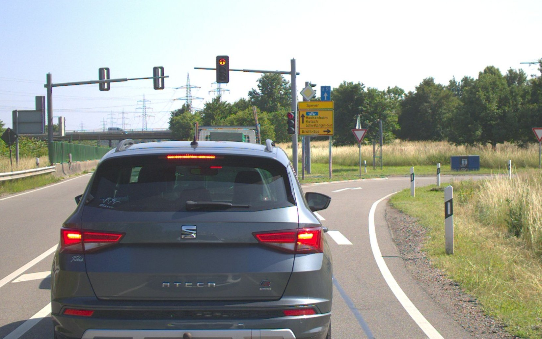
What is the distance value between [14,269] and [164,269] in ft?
28.0

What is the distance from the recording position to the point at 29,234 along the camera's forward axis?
20921 millimetres

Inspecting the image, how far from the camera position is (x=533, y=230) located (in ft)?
65.0

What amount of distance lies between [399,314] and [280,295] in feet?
14.6

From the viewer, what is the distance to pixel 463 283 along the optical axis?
13.7 m

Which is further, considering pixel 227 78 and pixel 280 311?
pixel 227 78

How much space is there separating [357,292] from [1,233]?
1056 cm

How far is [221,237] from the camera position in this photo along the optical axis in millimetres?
6661

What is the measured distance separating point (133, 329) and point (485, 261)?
10091mm

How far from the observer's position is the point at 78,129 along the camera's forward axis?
68.2 meters

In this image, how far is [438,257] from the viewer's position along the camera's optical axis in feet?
55.7

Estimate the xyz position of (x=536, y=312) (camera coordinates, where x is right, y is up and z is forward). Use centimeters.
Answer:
(257, -137, 1093)

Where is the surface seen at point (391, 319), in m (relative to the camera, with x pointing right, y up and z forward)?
(1.12, -1.38, 10.52)

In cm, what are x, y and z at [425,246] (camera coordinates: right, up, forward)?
(264, -131, 1930)

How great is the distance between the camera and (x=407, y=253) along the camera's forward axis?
1761cm

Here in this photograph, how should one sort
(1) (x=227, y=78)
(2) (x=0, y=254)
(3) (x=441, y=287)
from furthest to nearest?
(1) (x=227, y=78) → (2) (x=0, y=254) → (3) (x=441, y=287)

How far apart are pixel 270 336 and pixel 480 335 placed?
380 cm

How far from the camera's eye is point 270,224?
665cm

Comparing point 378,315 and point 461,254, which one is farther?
point 461,254

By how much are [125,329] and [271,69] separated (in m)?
51.5

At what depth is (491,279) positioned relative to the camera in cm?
1336

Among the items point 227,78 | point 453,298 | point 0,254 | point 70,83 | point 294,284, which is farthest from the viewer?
point 70,83

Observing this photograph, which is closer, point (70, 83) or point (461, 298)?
point (461, 298)
